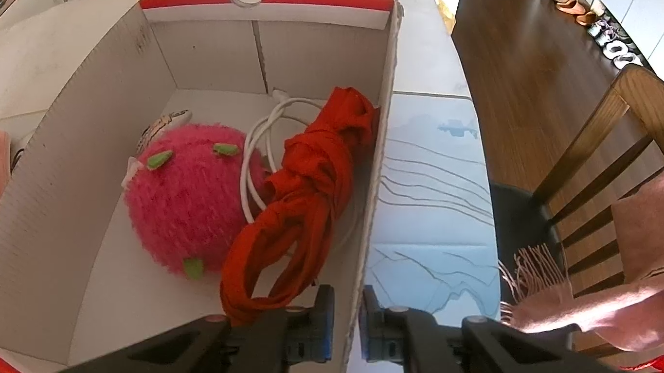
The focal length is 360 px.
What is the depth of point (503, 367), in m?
0.064
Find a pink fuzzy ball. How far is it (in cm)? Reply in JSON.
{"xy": [188, 196], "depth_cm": 17.8}
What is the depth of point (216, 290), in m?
0.222
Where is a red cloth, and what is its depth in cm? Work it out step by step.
Location: (304, 193)
Endpoints: (262, 191), (333, 228)
Span in pixels = √((333 - 262)² + (228 - 191)²) = 80 px
Actual span ≈ 4.4 cm
Depth = focal length × actual span / span in pixels = 360 × 4.4 / 80 = 19.8 cm
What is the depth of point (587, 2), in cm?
169.5
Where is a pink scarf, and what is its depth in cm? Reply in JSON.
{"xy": [646, 245], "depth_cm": 35.4}
